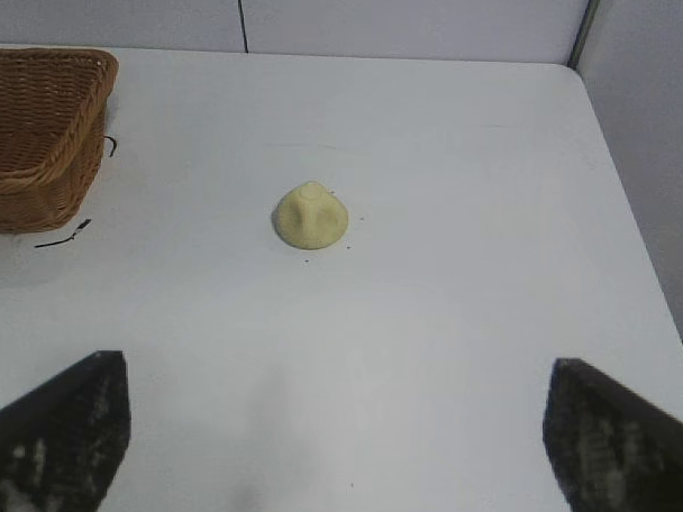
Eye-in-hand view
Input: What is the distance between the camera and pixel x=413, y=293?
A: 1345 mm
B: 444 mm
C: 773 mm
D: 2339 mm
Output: B
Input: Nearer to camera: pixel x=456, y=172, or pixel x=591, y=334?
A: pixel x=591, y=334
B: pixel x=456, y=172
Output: A
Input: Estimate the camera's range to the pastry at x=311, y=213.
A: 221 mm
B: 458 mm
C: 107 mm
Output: B
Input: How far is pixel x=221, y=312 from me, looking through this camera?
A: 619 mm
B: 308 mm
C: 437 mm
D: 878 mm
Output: C
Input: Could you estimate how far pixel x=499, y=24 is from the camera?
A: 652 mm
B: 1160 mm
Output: A
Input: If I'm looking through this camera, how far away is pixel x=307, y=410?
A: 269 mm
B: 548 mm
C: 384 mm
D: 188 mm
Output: C
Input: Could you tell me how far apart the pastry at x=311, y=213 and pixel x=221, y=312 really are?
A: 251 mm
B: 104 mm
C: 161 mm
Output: B
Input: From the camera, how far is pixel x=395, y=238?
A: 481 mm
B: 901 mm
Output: A
